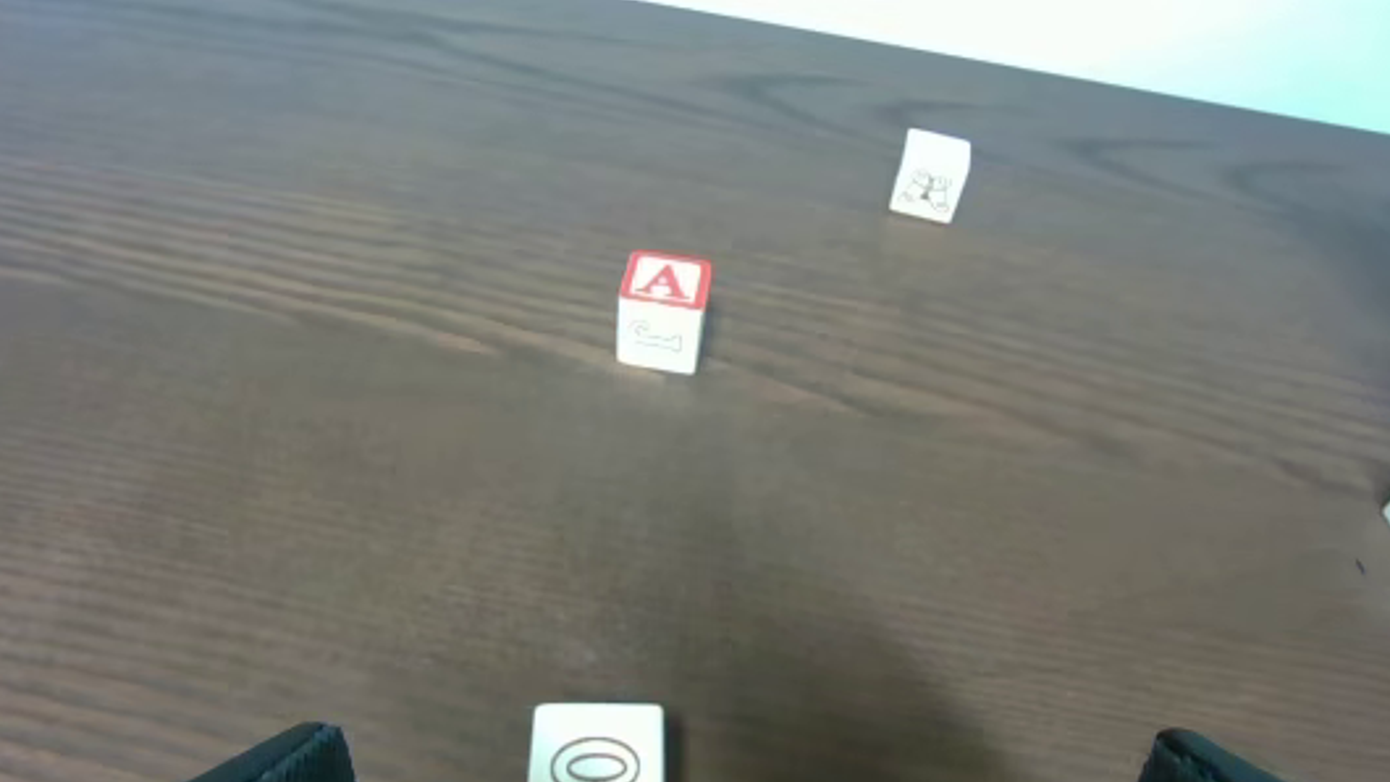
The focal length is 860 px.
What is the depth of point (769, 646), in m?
0.246
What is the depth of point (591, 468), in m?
0.282
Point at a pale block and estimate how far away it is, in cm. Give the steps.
Position in the image: (932, 171)
Edge pixels: (922, 215), (942, 134)
Size in the image = sqrt((942 - 922)^2 + (215 - 134)^2) = 83 px
Actual size: about 3.7 cm
Depth = focal length * actual size / size in the image = 860 * 3.7 / 83 = 38.3 cm
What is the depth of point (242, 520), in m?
0.251
